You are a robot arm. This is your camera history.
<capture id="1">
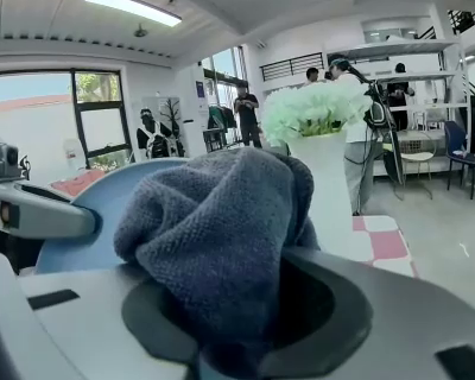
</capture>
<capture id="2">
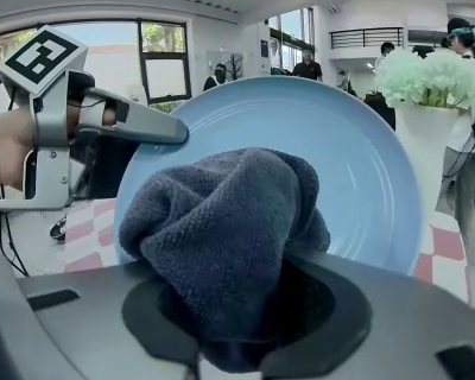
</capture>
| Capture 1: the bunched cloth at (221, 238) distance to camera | 0.072 m |
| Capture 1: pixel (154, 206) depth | 0.077 m |
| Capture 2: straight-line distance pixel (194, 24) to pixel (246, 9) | 1.201 m |
